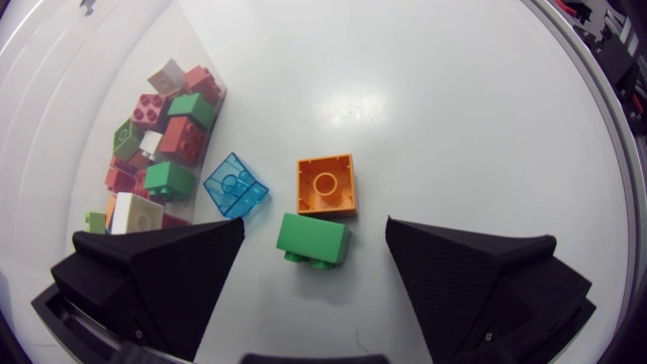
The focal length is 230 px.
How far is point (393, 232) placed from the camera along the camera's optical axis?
0.100 metres

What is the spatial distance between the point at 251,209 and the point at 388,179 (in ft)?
0.310

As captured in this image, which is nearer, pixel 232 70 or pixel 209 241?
pixel 209 241

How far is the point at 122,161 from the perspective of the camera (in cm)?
10.1

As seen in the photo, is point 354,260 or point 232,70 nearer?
point 354,260

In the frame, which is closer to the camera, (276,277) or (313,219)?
(313,219)

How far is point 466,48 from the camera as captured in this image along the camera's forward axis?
0.162 m

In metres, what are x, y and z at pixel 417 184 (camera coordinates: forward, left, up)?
(0.132, -0.064, -0.012)

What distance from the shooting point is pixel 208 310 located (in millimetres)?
66

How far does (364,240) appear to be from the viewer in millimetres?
128

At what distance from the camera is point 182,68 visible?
0.478ft

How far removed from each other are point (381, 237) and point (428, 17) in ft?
0.744

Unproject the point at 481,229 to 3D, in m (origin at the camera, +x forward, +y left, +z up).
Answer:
(0.109, -0.103, -0.039)

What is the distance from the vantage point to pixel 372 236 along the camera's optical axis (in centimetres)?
12.7

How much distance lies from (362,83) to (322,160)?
8.2cm

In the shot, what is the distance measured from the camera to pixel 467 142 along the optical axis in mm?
132

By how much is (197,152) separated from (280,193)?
8.3cm

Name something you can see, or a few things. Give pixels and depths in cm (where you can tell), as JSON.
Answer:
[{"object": "orange brick", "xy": [326, 184], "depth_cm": 13.0}, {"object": "green brick", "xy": [314, 243], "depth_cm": 10.4}, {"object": "blue brick", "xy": [235, 184], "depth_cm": 14.0}, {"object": "container", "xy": [61, 121]}]
